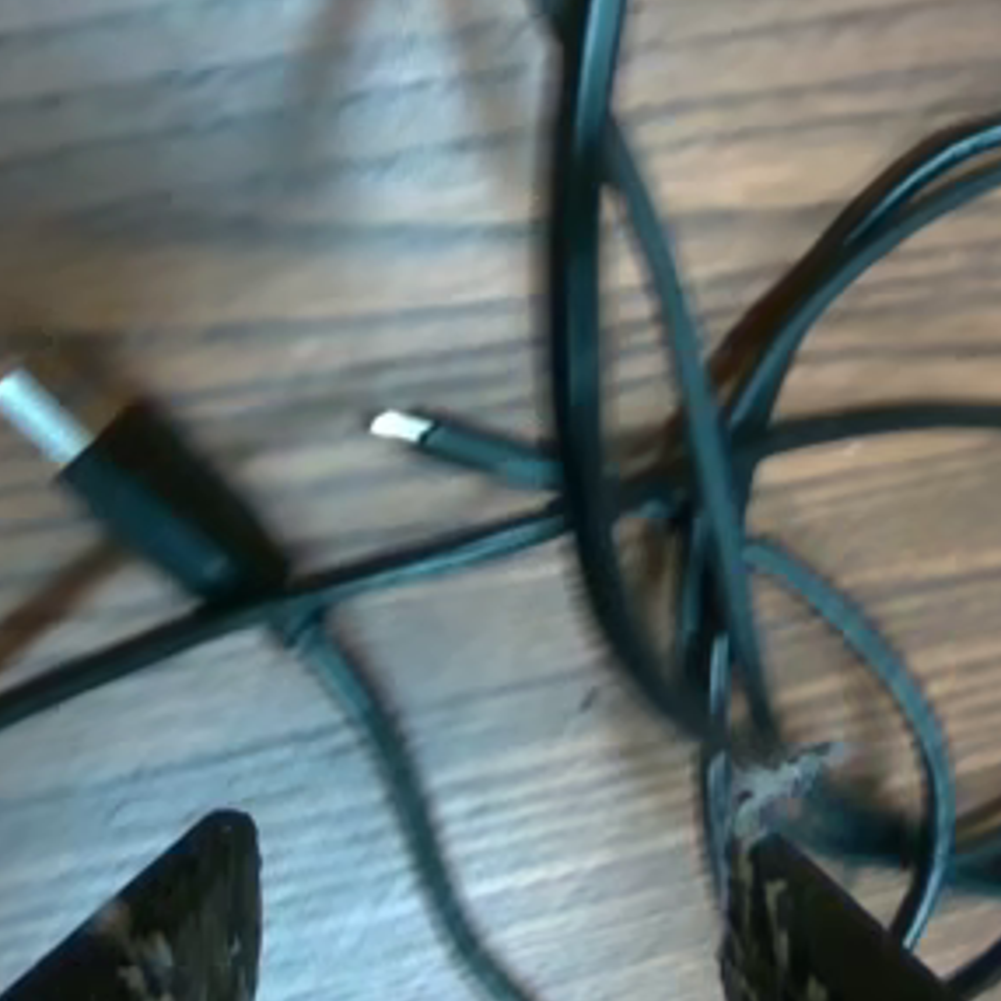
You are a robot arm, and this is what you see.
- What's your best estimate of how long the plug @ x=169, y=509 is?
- 4.0cm.
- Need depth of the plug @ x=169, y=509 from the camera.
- 14.4cm.
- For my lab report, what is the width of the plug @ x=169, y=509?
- 1.5cm.
